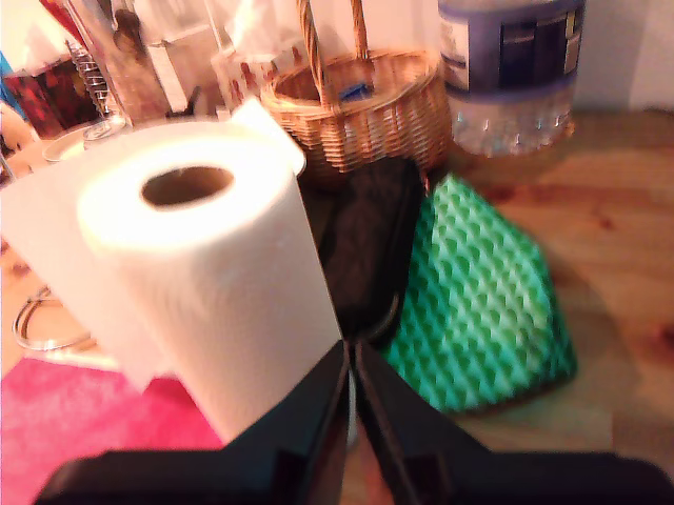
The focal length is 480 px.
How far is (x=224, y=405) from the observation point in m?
0.261

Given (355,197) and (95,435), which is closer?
(95,435)

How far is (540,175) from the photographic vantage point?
1.793 feet

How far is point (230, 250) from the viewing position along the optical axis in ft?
0.643

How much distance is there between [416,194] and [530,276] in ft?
0.460

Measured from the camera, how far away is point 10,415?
0.409 metres

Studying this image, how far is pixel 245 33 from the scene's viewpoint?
682 millimetres

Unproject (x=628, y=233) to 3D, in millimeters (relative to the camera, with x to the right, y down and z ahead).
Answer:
(266, -21, 449)

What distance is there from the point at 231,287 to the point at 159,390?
0.244 m

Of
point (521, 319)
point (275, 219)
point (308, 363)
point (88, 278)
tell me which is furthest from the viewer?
point (521, 319)

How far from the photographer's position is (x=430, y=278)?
1.372 ft

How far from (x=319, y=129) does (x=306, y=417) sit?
456 millimetres

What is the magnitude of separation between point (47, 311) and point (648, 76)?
74.4cm

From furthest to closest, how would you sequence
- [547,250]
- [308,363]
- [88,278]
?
[547,250] > [88,278] > [308,363]

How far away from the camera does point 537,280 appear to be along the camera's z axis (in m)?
0.350

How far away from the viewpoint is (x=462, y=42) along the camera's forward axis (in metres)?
0.511

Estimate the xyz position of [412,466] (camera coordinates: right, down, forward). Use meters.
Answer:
(0.010, 0.030, 0.069)

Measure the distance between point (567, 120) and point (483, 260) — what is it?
10.94 inches

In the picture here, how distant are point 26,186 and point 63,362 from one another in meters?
0.249

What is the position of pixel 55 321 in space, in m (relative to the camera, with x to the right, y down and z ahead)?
(-0.301, 0.069, 0.499)

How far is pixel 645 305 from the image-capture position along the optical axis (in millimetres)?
383

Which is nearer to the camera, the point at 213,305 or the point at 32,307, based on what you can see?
the point at 213,305

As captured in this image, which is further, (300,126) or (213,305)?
(300,126)
